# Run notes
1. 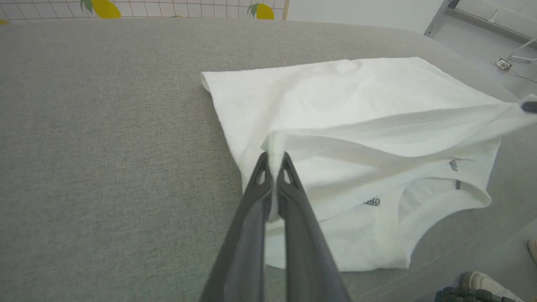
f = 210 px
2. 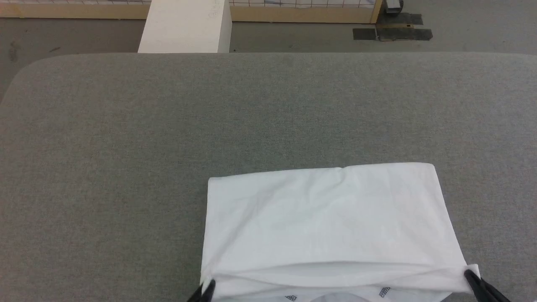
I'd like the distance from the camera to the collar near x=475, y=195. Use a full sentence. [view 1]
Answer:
The collar near x=475, y=195 sits 0.228 m from the camera.
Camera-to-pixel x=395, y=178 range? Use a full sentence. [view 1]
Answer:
From where the picture was taken, pixel x=395, y=178 is about 0.201 m away.
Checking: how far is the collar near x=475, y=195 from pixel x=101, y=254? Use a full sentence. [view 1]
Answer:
Pixel x=101, y=254 lies at a distance from the collar near x=475, y=195 of about 0.369 m.
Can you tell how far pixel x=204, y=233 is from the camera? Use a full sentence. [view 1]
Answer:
The camera sees pixel x=204, y=233 at a depth of 0.155 m.
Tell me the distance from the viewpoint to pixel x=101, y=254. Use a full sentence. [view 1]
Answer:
Pixel x=101, y=254 is at a depth of 0.136 m.
